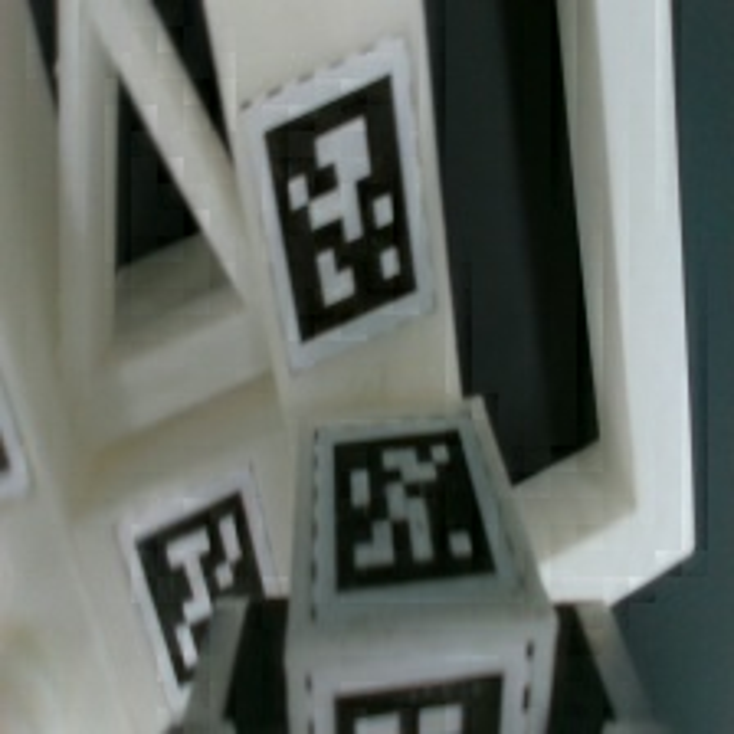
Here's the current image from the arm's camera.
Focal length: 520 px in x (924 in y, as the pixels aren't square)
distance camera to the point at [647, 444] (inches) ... 6.9
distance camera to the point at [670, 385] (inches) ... 6.7
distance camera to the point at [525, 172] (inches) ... 7.1
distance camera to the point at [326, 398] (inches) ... 4.3
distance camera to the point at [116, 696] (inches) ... 4.5
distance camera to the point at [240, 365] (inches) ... 4.6
